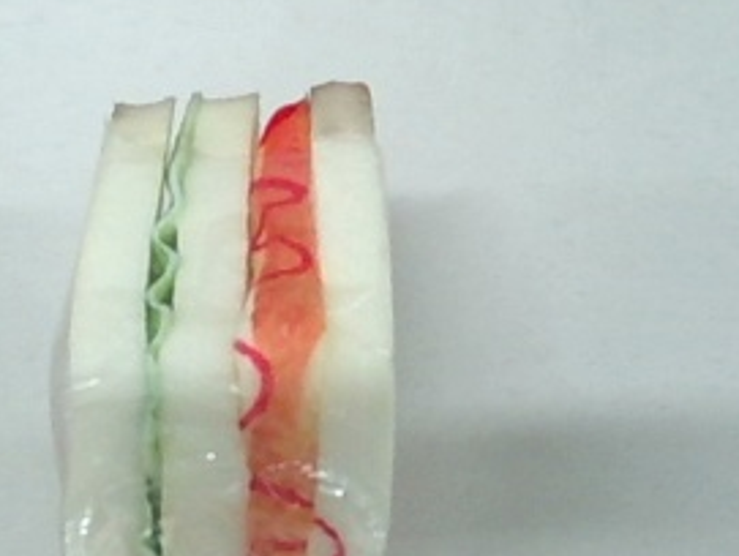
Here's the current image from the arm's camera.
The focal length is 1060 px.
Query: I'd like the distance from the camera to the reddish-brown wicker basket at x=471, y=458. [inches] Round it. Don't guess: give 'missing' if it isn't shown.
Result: missing
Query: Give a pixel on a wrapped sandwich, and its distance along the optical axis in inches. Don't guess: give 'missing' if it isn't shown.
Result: x=227, y=437, 5 in
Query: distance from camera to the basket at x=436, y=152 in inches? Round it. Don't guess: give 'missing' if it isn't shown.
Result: missing
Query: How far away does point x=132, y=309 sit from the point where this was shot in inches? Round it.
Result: 5 in.
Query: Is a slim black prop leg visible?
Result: No.
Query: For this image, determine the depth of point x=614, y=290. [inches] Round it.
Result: 11 in.
